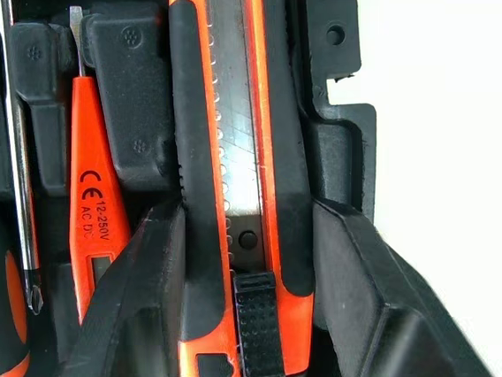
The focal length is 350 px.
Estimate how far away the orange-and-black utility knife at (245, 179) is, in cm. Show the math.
Actual size ≈ 3.4 cm
Endpoints: (182, 182), (306, 178)
Apparent size = sqrt((306 - 182)^2 + (182 - 178)^2) = 124 px
Depth = focal length * actual size / apparent size = 350 * 3.4 / 124 = 9.6 cm
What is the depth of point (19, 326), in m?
0.105
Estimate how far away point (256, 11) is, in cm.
9.2
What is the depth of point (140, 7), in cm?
9.6
